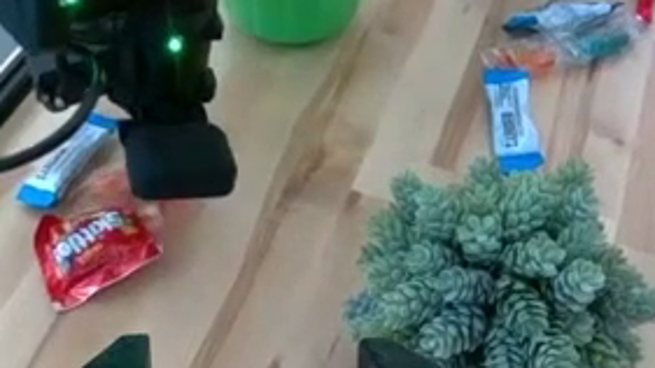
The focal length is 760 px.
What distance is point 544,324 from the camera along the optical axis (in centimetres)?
35.0

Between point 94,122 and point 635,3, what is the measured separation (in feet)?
1.523

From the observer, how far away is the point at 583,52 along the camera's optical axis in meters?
0.648

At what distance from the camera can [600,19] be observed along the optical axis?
67.0 centimetres

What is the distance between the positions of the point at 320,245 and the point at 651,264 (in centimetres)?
21.2

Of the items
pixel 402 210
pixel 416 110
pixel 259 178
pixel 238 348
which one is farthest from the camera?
pixel 416 110

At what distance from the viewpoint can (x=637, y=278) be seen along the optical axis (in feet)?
1.276

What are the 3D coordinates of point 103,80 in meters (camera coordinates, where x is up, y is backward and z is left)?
(0.060, -0.426, 0.129)

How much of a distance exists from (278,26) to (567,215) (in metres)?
0.317

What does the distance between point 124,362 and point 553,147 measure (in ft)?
1.753

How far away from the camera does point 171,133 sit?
0.435 metres

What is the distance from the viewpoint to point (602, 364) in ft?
1.190

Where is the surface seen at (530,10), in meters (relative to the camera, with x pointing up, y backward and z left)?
(0.145, -0.689, -0.165)

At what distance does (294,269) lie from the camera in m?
0.504

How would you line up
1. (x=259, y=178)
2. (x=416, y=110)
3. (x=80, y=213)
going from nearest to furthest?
(x=80, y=213) → (x=259, y=178) → (x=416, y=110)

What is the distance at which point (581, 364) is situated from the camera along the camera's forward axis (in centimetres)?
35.3

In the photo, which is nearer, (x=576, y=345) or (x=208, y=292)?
(x=576, y=345)

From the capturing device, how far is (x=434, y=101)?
61.3 centimetres

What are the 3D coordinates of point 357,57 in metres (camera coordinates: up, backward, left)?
(0.103, -0.639, -0.021)

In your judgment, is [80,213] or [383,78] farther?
[383,78]

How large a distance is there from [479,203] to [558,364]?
3.29 inches

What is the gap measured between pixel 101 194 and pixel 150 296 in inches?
3.67

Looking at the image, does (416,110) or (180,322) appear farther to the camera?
(416,110)
